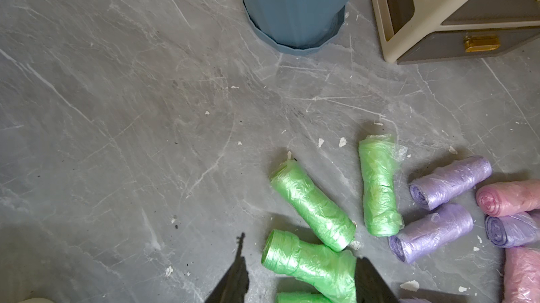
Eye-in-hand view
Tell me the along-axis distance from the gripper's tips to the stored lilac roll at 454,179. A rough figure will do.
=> 6 inches
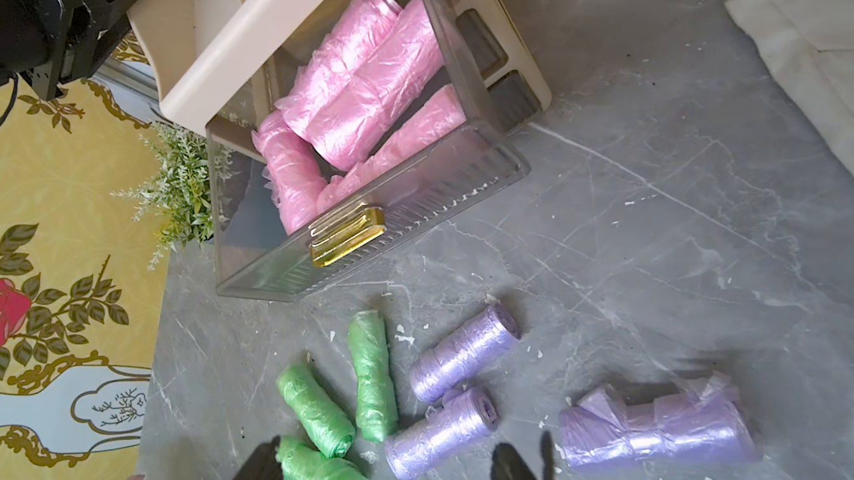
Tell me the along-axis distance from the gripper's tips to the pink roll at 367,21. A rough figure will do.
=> 9 inches
